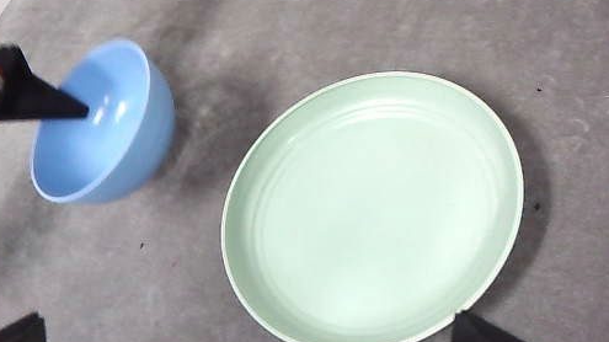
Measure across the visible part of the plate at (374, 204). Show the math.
True size ≈ 19.4 cm
Opposite edges: (250, 314), (494, 113)
Size in the image = √((494 - 250)² + (314 - 113)²) = 316 px
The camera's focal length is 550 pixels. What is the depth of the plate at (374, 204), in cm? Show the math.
Depth = focal length × true size / size in the image = 550 × 19.4 / 316 = 33.8 cm
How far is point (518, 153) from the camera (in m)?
0.34
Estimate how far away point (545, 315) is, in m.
0.30
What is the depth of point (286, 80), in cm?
47.0
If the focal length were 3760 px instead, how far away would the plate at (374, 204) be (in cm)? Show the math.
Depth = focal length × true size / size in the image = 3760 × 19.4 / 316 = 230.8 cm
